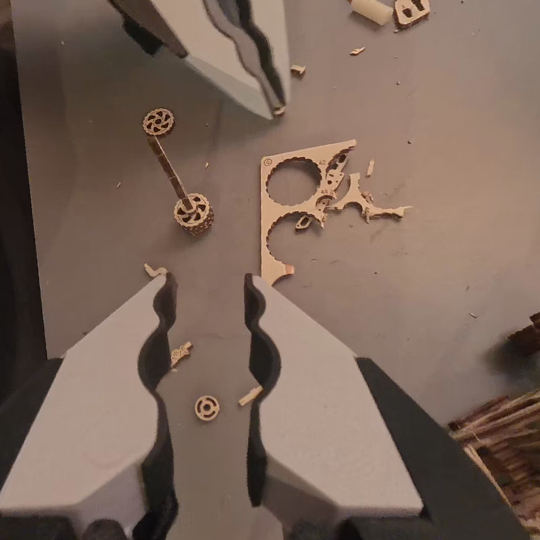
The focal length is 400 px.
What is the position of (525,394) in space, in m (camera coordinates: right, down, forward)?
(0.117, 0.061, 0.201)

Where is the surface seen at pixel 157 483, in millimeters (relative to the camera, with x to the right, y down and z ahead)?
(-21, 40, 67)

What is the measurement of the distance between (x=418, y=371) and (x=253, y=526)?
0.364 ft

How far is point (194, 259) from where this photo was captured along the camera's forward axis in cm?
23.6

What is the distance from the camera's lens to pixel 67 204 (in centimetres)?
25.5

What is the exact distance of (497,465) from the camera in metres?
0.170

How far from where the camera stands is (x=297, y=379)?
8.7 centimetres

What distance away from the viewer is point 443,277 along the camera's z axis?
225mm

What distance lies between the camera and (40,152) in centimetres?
27.3

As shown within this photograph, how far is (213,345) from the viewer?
21.5 cm

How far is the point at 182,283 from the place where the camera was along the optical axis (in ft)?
0.755

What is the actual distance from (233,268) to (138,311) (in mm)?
130

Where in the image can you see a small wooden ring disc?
(207, 409)
